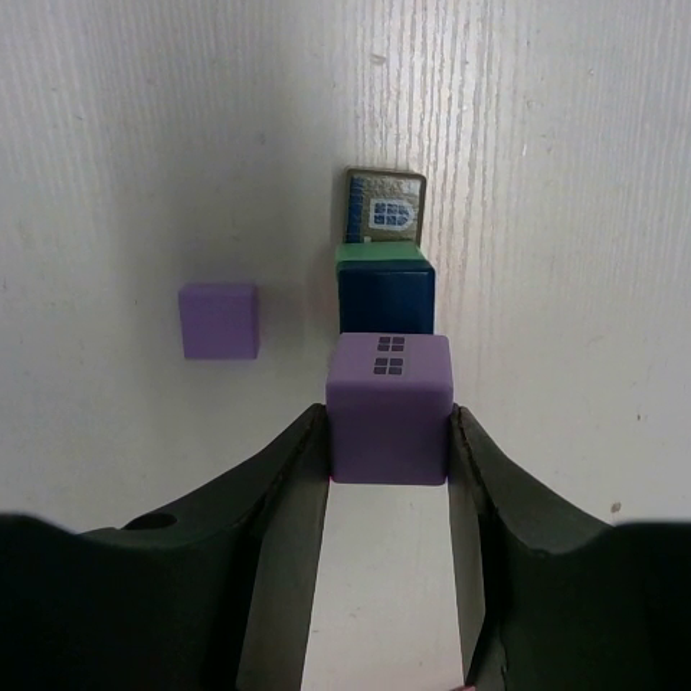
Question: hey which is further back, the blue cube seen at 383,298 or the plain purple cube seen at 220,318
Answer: The plain purple cube.

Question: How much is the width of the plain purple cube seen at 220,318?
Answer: 0.031m.

